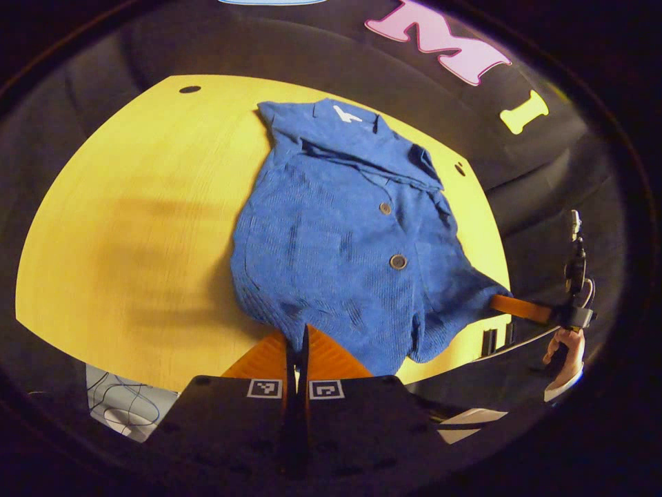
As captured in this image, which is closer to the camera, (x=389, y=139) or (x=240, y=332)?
(x=240, y=332)

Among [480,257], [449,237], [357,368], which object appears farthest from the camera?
[480,257]

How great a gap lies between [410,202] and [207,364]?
1.217 ft

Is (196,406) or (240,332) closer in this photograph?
(196,406)

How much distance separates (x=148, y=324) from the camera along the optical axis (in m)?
0.148

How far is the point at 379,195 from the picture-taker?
12.88 inches

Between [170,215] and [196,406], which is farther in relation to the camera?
[170,215]

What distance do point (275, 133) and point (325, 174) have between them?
112 mm

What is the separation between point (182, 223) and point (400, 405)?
25.9 cm

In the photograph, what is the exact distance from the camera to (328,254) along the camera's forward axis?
0.247 m

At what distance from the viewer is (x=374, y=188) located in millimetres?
332

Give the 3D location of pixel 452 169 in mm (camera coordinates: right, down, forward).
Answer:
(377, -267, 555)

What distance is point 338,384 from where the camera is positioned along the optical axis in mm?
72

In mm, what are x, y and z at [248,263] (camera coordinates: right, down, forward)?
(-81, 16, 205)

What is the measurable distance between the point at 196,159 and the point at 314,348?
0.988ft

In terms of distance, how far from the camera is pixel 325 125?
363 mm

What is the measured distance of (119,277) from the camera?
150 millimetres

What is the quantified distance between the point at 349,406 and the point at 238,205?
247 mm

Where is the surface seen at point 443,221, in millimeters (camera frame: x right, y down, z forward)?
(198, -53, 349)

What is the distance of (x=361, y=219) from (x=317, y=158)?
0.426ft

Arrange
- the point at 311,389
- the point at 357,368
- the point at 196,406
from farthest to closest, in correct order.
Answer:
the point at 357,368 → the point at 311,389 → the point at 196,406

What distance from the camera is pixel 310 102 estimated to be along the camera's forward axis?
1.418 ft

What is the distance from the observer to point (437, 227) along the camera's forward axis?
339 millimetres
